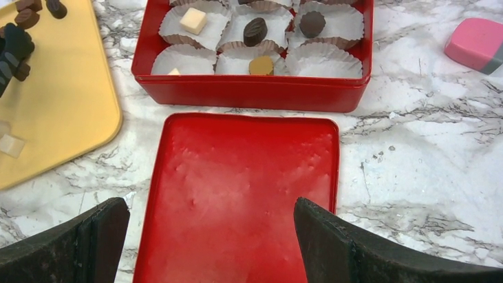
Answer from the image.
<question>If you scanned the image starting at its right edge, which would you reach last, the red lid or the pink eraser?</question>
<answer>the red lid</answer>
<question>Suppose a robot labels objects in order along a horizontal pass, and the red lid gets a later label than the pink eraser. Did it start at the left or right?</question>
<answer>right</answer>
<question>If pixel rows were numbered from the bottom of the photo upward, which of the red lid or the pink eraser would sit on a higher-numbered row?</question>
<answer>the pink eraser</answer>
